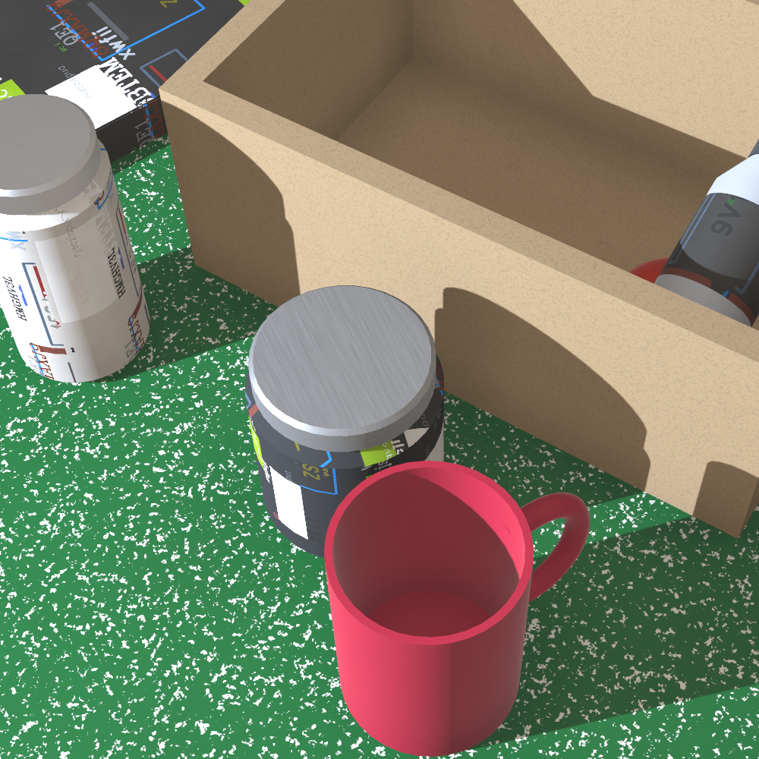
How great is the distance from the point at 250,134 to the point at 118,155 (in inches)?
7.05

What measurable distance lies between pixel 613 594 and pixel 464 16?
1.078ft

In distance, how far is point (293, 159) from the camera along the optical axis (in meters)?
0.62

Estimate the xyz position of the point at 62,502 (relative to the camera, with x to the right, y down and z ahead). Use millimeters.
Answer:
(-144, 56, 655)

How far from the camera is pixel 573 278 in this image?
56.8 cm

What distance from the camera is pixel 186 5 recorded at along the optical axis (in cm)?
81.4

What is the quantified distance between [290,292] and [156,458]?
0.10 m

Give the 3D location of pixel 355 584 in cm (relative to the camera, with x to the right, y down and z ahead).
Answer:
(-1.0, 8.2, 58.0)

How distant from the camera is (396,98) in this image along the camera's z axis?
0.80m

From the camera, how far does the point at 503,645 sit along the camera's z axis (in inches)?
20.56

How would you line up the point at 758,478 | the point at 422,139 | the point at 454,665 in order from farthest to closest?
the point at 422,139, the point at 758,478, the point at 454,665

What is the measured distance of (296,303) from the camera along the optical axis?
0.59m

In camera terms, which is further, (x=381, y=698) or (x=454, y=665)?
(x=381, y=698)

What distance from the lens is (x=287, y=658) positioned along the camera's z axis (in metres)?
0.61

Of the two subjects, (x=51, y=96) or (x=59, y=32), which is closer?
(x=51, y=96)

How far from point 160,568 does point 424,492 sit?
14.5cm

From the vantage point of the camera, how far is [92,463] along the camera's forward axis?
667 millimetres
